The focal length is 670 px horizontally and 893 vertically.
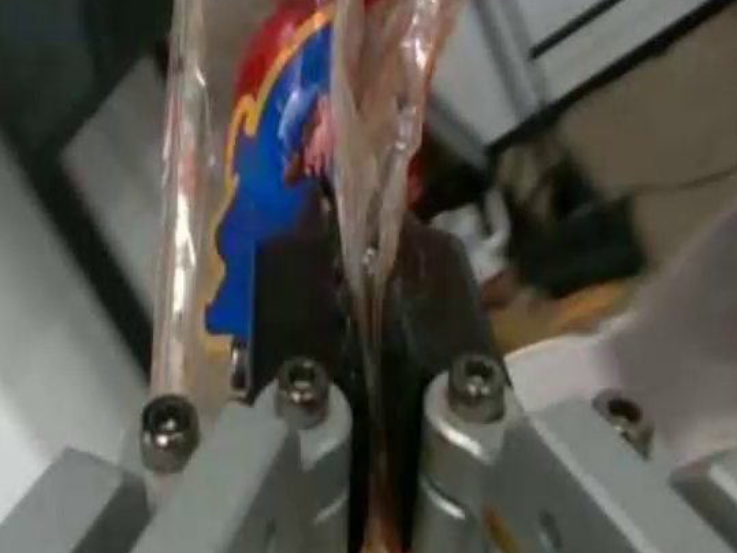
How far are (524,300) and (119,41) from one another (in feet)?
4.938

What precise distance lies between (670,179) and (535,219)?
0.506 meters

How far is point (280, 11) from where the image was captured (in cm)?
14.7

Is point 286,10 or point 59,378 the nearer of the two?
point 286,10

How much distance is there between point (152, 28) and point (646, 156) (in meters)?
2.111

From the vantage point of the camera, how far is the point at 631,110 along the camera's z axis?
280.4 centimetres

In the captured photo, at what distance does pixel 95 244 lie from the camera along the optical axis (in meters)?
0.788

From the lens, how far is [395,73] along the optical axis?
13.3 cm

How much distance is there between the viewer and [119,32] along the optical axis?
0.858 m

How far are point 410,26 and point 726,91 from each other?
281.0 cm

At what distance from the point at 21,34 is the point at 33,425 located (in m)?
0.346

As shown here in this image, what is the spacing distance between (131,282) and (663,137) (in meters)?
2.276

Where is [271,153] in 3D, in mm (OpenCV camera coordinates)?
(-21, -20, 142)

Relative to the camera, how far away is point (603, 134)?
109.35 inches

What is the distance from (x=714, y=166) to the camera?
2359 mm

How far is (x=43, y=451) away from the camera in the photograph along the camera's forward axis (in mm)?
768

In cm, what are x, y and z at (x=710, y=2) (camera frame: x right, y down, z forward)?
(136.6, -83.8, 281.1)

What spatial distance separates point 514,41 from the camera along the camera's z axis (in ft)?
9.291

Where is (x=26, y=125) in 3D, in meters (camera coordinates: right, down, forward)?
(-0.380, -0.126, 0.692)
